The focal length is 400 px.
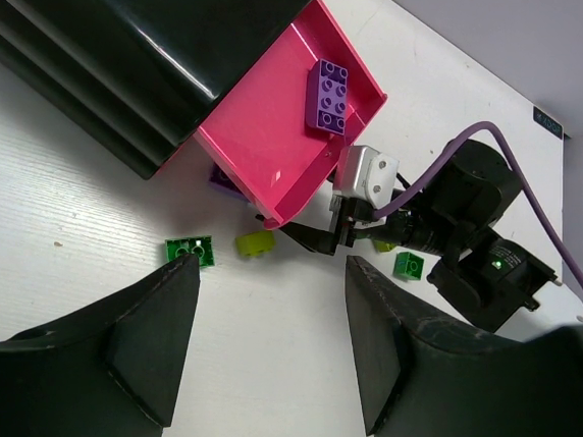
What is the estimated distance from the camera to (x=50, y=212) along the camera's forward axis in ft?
1.181

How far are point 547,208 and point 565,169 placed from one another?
0.581 feet

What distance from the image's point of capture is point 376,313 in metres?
0.094

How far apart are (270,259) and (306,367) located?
13.5 cm

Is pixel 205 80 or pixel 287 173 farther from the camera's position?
pixel 287 173

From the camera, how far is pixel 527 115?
794mm

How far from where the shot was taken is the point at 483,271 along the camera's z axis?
362mm

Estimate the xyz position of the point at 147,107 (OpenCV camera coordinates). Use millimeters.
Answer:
(-97, -74, 266)

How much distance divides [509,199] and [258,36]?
0.246m

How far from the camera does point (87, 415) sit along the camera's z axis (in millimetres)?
68

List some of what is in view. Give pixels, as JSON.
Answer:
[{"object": "dark green lego", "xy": [190, 249]}]

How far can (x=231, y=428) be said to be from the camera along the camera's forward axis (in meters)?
0.419

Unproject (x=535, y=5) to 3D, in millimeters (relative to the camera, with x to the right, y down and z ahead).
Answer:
(363, -316, 594)

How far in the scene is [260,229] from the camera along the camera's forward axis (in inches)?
18.30

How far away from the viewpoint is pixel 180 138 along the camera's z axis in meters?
0.274

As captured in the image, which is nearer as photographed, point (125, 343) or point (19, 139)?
point (125, 343)

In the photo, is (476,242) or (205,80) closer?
(205,80)

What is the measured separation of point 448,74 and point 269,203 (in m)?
0.508
